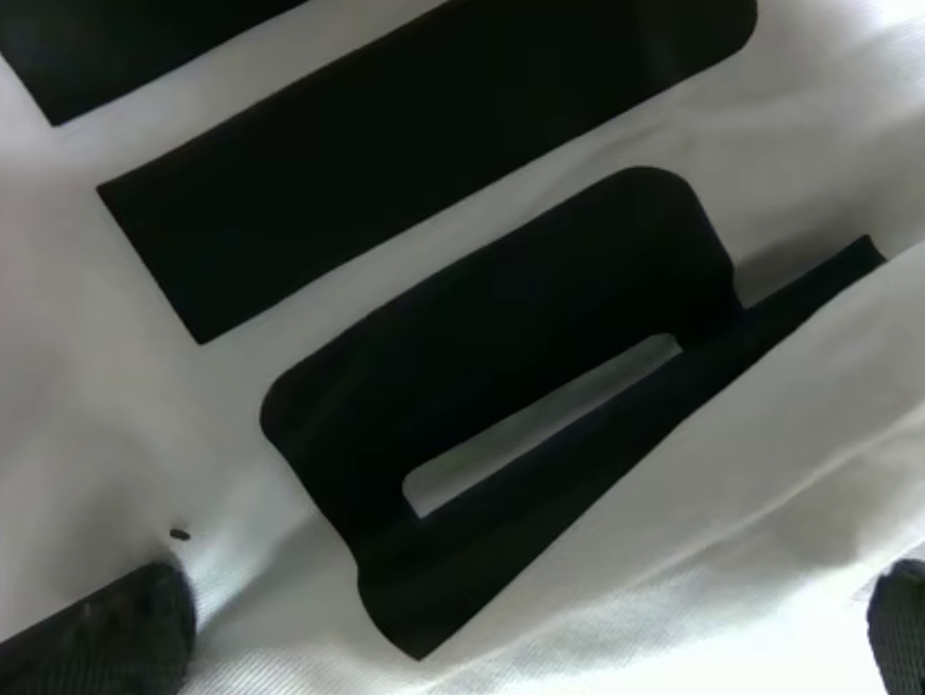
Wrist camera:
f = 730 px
- Which side would I find the white fabric near (x=39, y=430) on relative to my fingers, left or right?
Options: right | left
- left
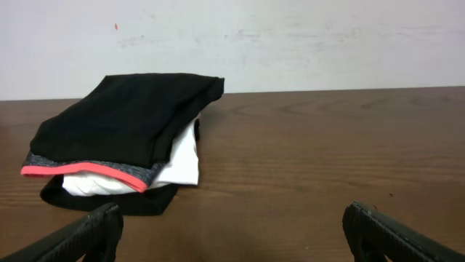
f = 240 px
- Which side would I find the white fabric near (x=84, y=184) on relative to my fingers, left or right?
Options: left | right
- left
